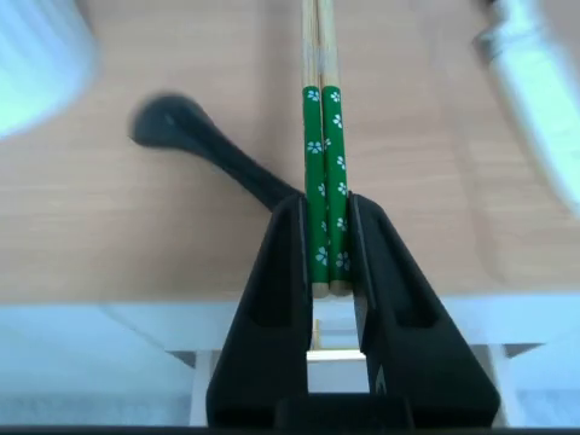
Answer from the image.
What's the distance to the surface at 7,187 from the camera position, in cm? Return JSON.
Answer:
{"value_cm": 28.6}
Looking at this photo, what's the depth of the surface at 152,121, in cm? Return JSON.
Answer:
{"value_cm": 28.5}
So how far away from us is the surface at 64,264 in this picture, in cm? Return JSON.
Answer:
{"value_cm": 25.2}
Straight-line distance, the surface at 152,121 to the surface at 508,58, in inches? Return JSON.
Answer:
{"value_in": 11.6}
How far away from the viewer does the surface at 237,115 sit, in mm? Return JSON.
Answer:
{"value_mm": 320}
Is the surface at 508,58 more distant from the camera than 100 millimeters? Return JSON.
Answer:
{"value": true}
